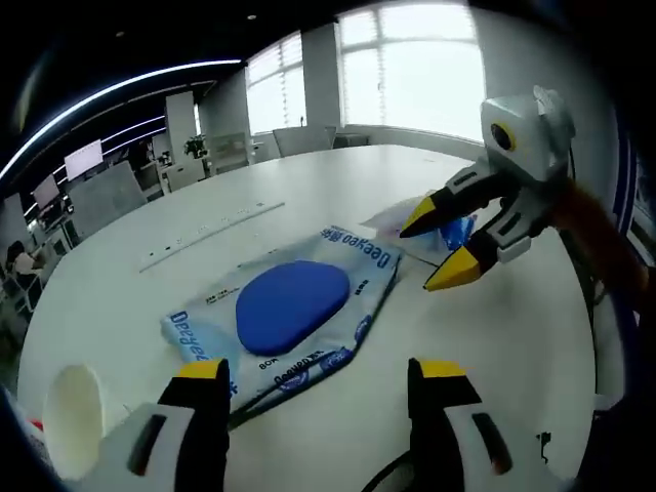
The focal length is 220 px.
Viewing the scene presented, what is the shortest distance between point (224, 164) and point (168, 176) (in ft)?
3.21

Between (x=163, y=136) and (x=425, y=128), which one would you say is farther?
(x=163, y=136)

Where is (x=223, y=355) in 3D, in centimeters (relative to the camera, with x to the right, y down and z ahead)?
(-7.2, 6.8, 13.1)

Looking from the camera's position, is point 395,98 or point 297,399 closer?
point 297,399

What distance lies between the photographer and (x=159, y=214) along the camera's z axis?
0.46 m

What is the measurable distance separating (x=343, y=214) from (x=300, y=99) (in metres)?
3.33

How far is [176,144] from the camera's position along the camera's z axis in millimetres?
3941

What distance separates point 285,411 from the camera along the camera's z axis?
0.11m

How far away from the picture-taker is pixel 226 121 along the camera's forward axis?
4.15 m

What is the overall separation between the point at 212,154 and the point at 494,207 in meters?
2.81

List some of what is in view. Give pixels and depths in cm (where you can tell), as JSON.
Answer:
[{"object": "small blue wrapper", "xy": [454, 234], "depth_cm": 23.7}, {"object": "Deeyeo packet", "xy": [228, 299], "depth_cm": 17.7}, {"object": "pale cup", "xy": [74, 417]}]

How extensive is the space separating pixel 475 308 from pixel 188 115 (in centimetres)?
660.8

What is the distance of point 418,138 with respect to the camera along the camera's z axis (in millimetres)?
1833

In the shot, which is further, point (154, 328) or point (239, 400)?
point (154, 328)

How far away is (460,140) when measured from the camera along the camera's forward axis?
1521mm

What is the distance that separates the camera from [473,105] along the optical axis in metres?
1.26

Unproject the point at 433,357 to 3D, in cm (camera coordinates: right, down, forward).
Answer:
(8.2, 7.5, 13.9)

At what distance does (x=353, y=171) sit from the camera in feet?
2.07
